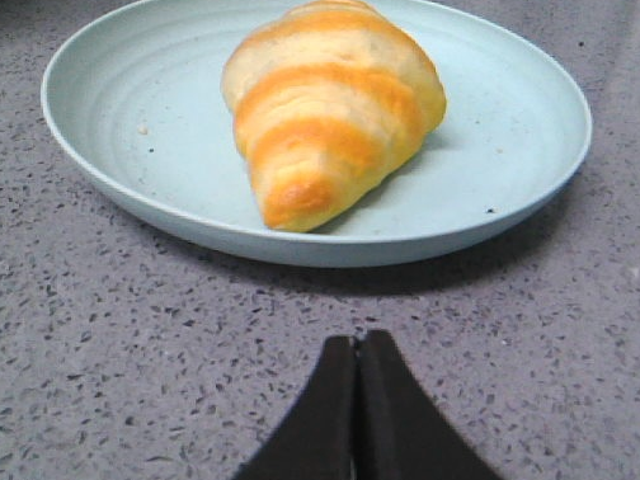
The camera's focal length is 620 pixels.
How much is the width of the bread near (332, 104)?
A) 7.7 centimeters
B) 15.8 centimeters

A)

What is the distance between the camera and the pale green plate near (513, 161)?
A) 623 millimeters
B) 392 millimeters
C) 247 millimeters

C)

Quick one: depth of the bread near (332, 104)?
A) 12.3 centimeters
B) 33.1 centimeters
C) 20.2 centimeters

C)

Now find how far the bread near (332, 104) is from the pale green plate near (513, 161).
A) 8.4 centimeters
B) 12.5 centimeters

A)

